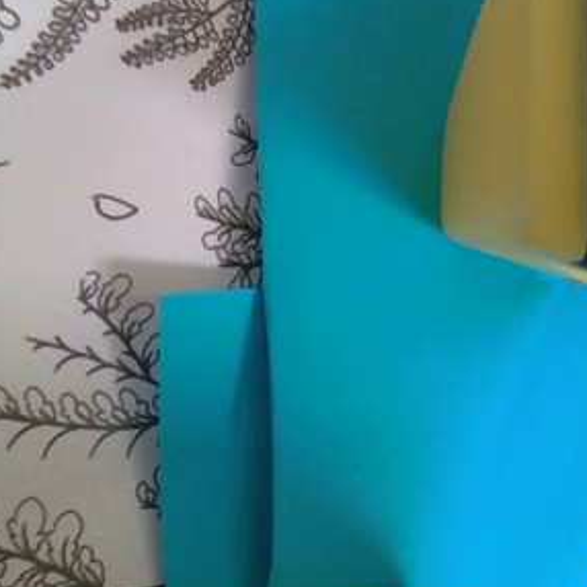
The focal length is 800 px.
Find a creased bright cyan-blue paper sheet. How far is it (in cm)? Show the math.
Pixel: (214, 347)
Endpoints: (161, 486), (267, 486)
Apparent size = 267 − 161 = 106 px
Actual size ≈ 1.1 cm
Depth = focal length × actual size / apparent size = 800 × 1.1 / 106 = 8.3 cm
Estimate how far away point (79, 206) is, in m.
0.078
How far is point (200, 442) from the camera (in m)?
0.082
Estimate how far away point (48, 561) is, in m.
0.075
